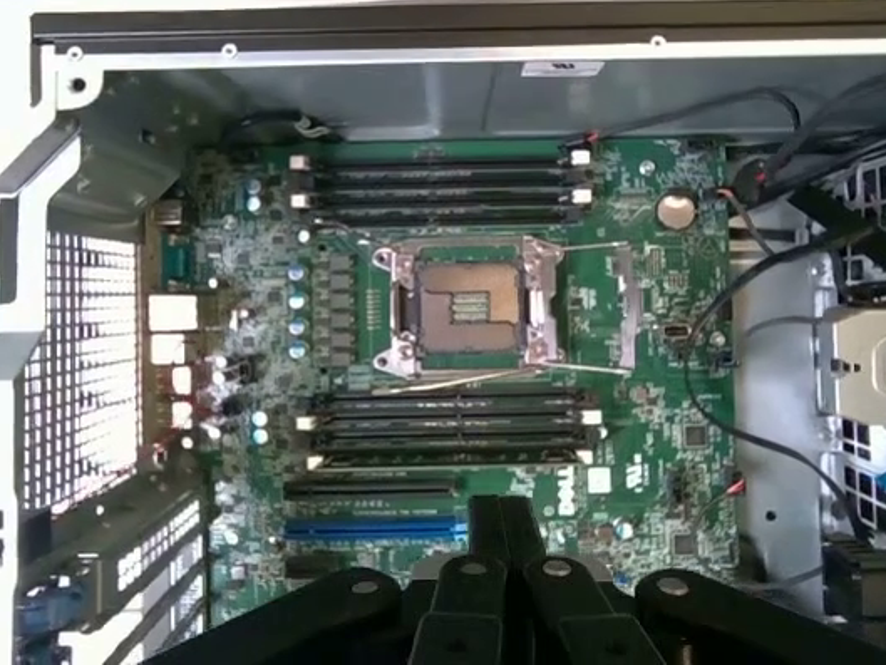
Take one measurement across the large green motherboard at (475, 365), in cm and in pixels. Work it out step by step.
Actual size ≈ 25.4 cm
Endpoints: (212, 386), (683, 350)
Size in the image = √((683 − 212)² + (386 − 350)²) = 472 px
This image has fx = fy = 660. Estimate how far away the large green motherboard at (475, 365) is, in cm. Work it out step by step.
Distance = focal length × actual size / size in the image = 660 × 25.4 / 472 = 35.5 cm
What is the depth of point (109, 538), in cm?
26.3
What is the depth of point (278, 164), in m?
0.36
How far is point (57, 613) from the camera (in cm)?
23.0
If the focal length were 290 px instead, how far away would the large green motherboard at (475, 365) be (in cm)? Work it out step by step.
Distance = focal length × actual size / size in the image = 290 × 25.4 / 472 = 15.6 cm
